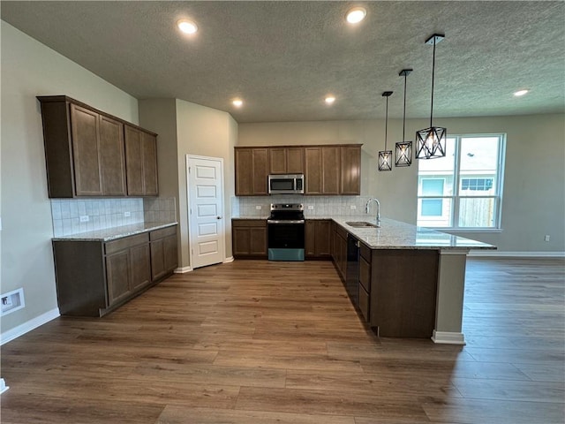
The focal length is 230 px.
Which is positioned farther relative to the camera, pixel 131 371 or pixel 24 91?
pixel 24 91

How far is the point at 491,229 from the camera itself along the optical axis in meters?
4.97

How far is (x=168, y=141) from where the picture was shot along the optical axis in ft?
12.8

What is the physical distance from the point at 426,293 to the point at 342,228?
1.60 metres

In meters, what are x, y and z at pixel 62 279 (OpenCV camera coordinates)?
(-2.49, 0.76, 2.58)

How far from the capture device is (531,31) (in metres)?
2.23

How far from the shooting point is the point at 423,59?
2.68 m

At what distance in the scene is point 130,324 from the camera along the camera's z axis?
7.99 feet

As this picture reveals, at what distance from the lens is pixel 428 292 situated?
7.16ft

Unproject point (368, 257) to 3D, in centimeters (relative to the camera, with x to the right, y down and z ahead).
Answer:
(88, 46, 232)

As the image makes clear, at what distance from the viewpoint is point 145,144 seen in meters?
3.62

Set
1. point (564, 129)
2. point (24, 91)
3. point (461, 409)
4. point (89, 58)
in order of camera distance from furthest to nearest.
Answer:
point (564, 129) > point (89, 58) > point (24, 91) > point (461, 409)

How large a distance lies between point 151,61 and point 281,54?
1.57 m

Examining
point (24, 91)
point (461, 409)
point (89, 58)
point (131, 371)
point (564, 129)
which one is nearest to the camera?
point (461, 409)

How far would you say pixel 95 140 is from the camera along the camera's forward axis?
2.73 m

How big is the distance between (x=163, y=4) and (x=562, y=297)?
564 cm

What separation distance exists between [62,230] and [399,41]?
426cm

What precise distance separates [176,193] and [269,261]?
2201 millimetres

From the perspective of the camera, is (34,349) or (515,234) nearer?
(34,349)

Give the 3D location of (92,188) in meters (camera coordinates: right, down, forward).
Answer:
(-2.24, -0.27, 2.68)

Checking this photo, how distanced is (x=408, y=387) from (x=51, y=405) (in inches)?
95.7

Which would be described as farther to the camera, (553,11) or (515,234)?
(515,234)

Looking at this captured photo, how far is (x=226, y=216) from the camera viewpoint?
4648mm
